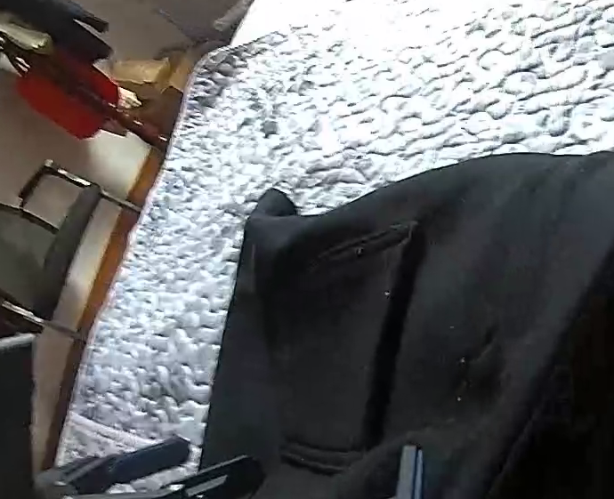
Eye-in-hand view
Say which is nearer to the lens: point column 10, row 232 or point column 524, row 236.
point column 524, row 236
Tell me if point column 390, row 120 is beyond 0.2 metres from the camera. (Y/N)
Y
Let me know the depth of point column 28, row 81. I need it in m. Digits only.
2.01
